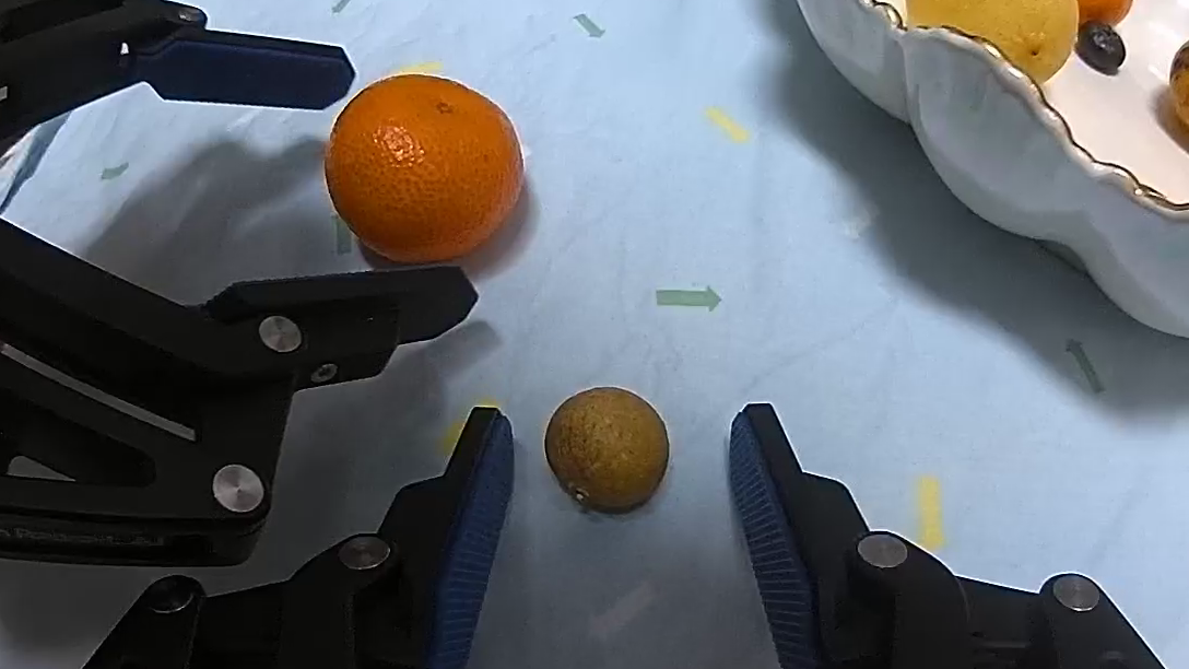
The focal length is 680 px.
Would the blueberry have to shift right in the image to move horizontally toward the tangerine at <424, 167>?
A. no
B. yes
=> A
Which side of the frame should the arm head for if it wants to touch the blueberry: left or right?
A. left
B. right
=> B
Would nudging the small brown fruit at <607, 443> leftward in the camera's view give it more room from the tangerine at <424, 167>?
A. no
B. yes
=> A
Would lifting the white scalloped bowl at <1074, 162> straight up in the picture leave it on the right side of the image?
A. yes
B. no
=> A
